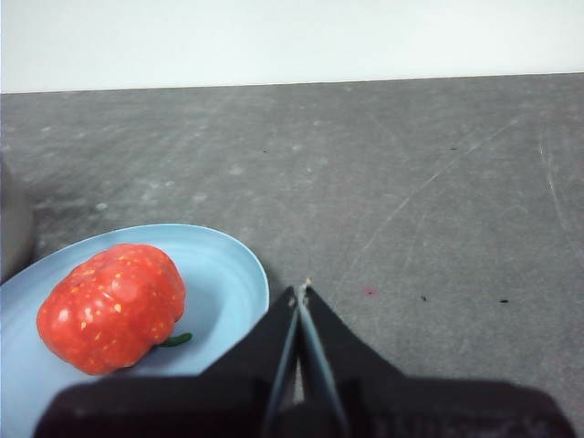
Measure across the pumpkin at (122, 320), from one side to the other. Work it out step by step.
Real size ≈ 6.8 cm
Edge pixels: (79, 265), (147, 351)
Size in the image = √((147 − 79)² + (351 − 265)²) = 110 px
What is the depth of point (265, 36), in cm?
71.2
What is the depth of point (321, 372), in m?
0.09
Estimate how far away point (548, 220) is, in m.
0.35
